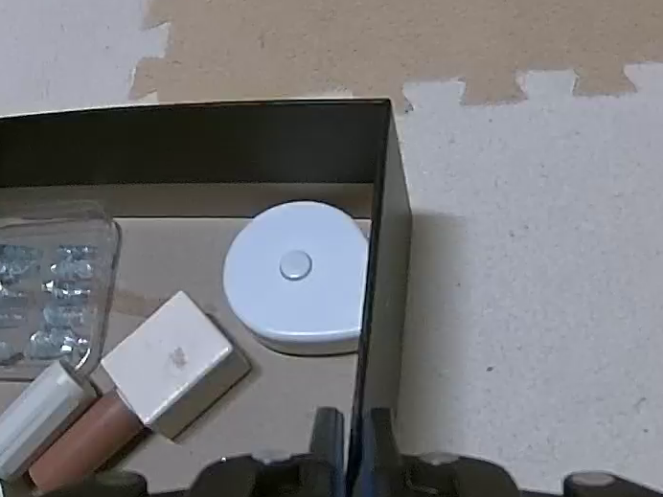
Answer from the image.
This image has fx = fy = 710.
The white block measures 41 mm across.
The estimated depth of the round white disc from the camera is 238 mm.
